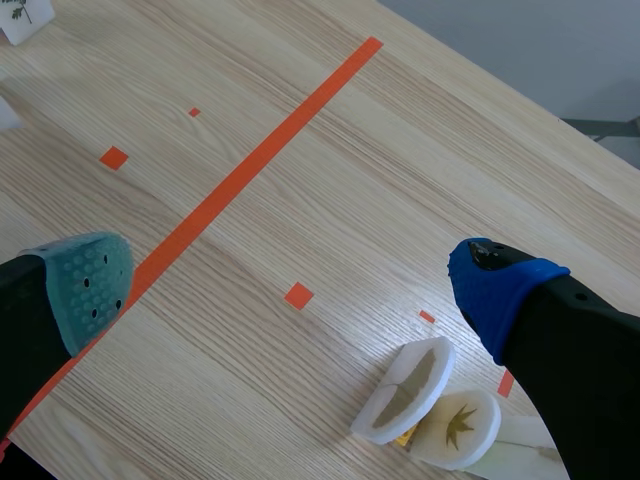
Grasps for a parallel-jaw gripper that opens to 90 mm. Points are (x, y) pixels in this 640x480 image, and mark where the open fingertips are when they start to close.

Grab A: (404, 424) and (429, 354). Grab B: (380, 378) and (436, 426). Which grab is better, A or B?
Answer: B

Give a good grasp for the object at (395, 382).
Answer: [[389, 360], [446, 417]]

